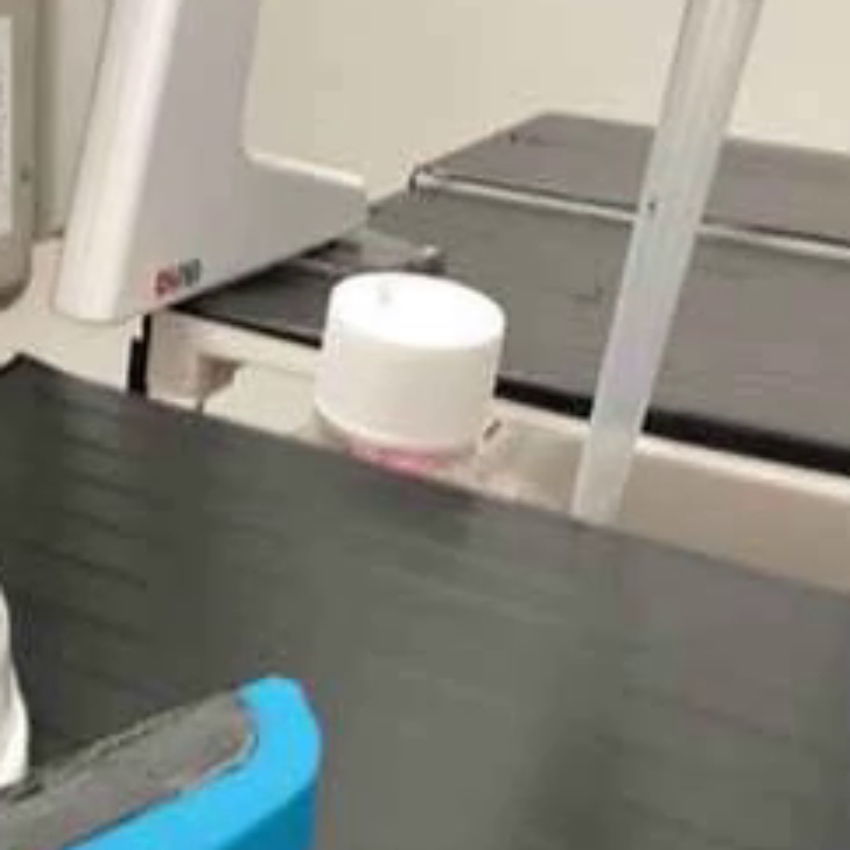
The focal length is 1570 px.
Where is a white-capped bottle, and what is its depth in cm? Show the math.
Location: (411, 365)
Endpoints: (320, 356), (496, 384)
Size in pixels = sqrt((496 - 320)^2 + (384 - 356)^2) = 178 px
Physical size ≈ 3.9 cm
Distance = focal length * physical size / size in pixels = 1570 * 3.9 / 178 = 34.4 cm
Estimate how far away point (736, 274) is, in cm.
54.1
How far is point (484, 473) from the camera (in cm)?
36.9
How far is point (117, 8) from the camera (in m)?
0.389
